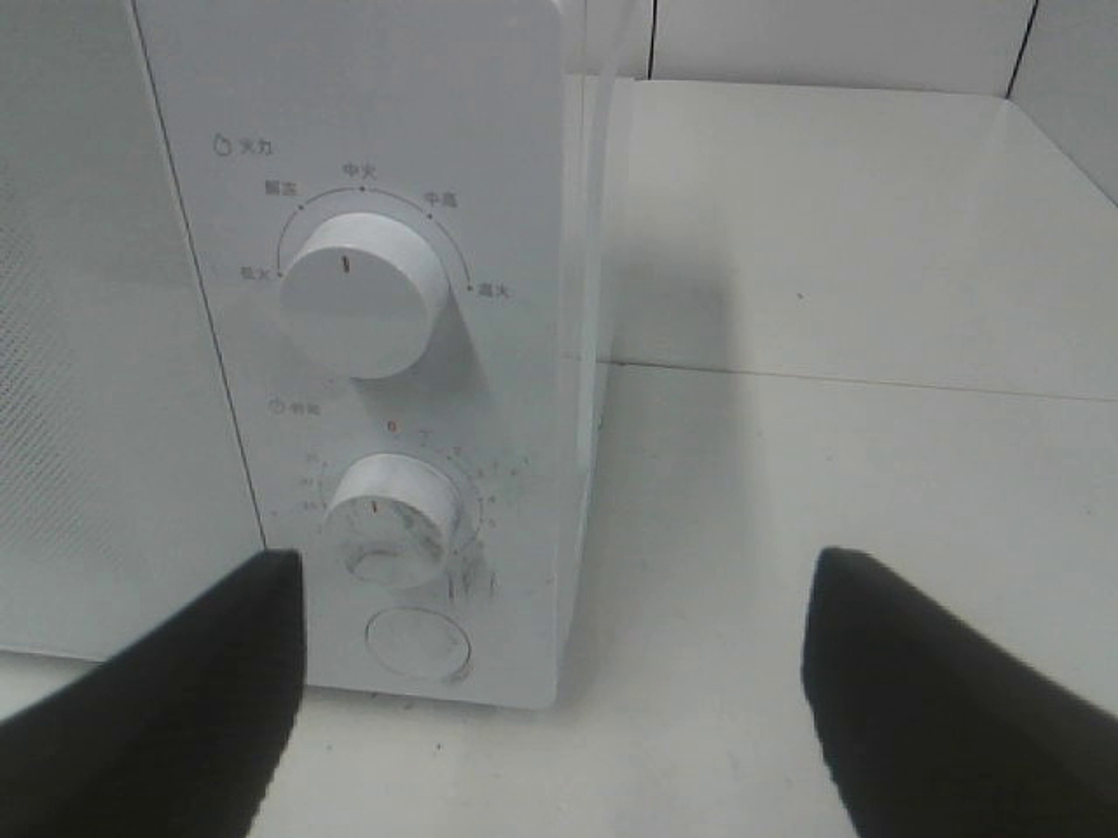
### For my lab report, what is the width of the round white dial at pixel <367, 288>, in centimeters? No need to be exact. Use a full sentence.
The round white dial at pixel <367, 288> is roughly 3 cm across.

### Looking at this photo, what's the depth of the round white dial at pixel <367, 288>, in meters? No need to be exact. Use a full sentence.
From the lens, the round white dial at pixel <367, 288> is about 0.20 m away.

